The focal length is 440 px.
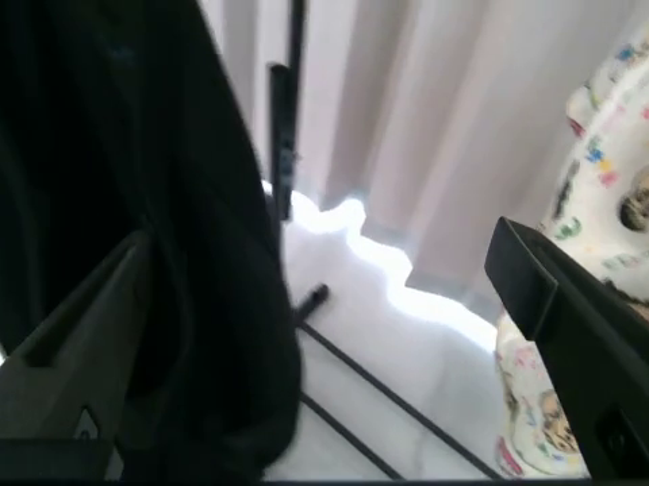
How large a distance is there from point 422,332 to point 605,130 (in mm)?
882

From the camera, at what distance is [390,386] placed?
1094mm

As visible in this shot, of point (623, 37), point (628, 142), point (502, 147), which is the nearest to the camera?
point (628, 142)

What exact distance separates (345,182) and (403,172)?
202mm

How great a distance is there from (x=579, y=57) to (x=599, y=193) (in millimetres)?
476

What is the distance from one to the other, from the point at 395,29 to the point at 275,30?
1.013 feet

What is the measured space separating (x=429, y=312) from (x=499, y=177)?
1.418ft

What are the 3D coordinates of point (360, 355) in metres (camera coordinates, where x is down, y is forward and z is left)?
(0.289, 1.135, -0.089)

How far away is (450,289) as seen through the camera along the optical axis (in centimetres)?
120.4

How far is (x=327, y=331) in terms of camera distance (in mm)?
1164

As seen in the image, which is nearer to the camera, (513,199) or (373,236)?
(513,199)

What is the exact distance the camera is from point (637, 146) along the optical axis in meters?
0.342

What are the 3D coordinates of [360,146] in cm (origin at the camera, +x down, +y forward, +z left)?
(-25.4, 116.8, -9.2)

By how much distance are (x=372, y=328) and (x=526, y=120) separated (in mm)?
622

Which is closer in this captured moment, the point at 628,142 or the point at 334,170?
the point at 628,142

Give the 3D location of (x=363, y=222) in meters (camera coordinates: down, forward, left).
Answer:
(-0.060, 1.294, -0.109)

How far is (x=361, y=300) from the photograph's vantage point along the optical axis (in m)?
1.226

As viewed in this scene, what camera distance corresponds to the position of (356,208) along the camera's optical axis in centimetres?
130.8

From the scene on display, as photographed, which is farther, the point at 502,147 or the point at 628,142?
the point at 502,147

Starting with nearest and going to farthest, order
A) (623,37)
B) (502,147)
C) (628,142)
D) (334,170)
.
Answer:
(628,142), (623,37), (502,147), (334,170)

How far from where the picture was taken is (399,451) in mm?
1002

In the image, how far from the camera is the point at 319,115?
1.139 metres

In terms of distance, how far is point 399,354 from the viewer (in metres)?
1.149
